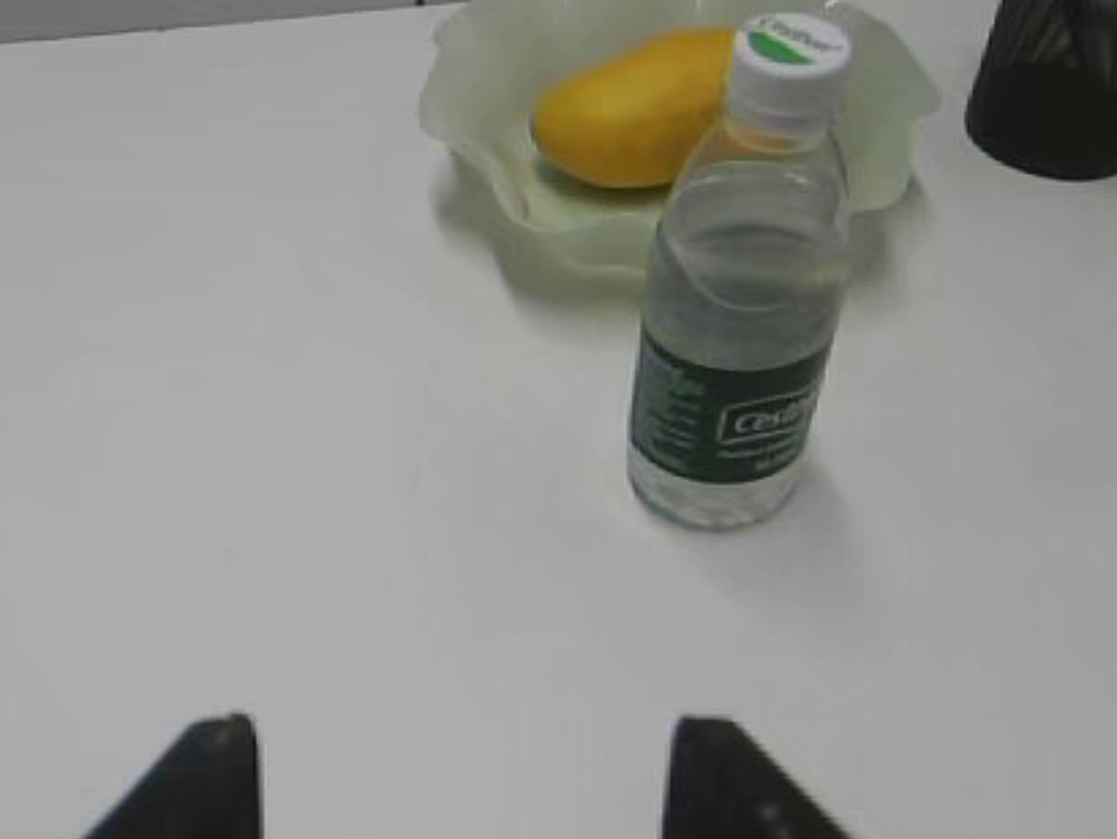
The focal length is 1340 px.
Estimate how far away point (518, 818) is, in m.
0.376
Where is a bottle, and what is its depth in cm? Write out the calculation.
Location: (745, 279)
Opposite edges: (652, 251), (844, 289)
Size in the image = sqrt((844 - 652)^2 + (289 - 251)^2) = 196 px
Physical size: about 5.5 cm
Depth = focal length * physical size / size in the image = 1340 * 5.5 / 196 = 37.6 cm
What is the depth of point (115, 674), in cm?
41.2
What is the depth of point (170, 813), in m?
0.097
